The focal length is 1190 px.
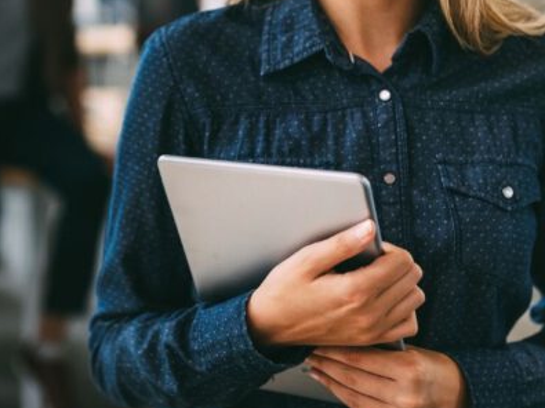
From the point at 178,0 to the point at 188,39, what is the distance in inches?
180

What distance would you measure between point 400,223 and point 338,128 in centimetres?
11

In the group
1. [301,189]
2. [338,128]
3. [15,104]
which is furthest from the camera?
[15,104]

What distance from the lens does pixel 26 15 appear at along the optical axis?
12.5 ft

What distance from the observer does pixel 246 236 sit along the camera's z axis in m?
1.05

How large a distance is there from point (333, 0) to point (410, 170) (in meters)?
0.19

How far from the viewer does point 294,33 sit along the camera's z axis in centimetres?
114

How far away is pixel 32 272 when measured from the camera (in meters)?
3.82

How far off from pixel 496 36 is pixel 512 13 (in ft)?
0.18

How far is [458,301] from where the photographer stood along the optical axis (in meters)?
1.16

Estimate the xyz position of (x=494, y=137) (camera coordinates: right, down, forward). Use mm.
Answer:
(210, -65, 1154)

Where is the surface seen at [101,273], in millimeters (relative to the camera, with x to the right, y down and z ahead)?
(-169, 69, 1173)

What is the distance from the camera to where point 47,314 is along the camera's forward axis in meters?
3.69

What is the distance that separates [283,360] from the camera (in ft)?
3.50

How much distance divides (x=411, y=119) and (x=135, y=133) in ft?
0.87

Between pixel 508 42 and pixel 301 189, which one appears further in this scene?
pixel 508 42

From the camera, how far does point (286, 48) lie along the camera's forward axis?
1.14m

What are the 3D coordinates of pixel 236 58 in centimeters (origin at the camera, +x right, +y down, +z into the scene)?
(-3, -14, 115)

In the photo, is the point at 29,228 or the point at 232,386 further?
the point at 29,228

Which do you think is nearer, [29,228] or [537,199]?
[537,199]

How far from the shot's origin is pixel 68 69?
153 inches

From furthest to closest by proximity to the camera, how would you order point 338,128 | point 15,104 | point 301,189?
point 15,104 > point 338,128 > point 301,189

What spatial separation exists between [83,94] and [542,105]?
2924 mm
